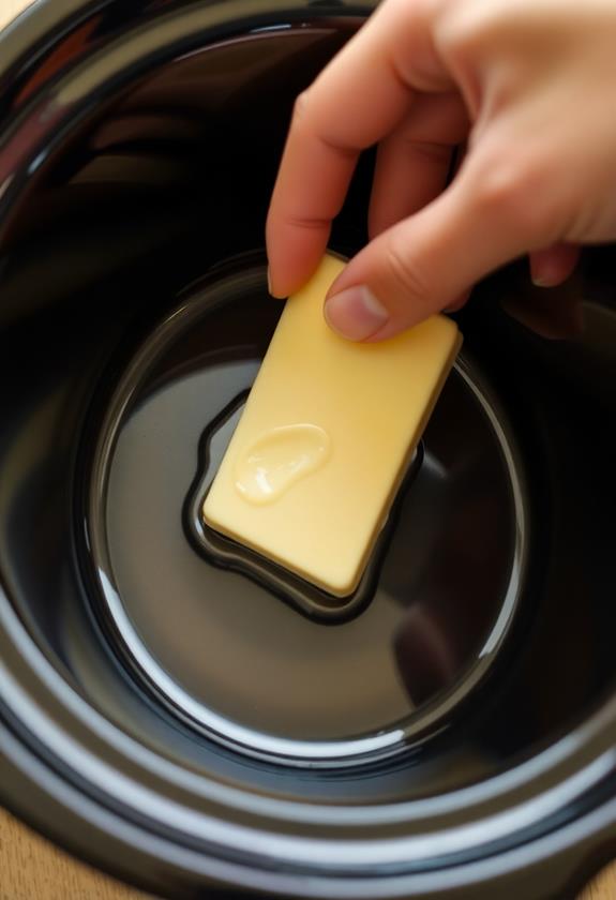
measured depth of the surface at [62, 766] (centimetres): 26.8
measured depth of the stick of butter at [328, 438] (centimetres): 33.2
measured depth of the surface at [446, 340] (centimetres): 32.9
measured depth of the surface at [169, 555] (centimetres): 35.3
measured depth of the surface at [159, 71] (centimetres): 30.2
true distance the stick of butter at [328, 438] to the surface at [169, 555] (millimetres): 58
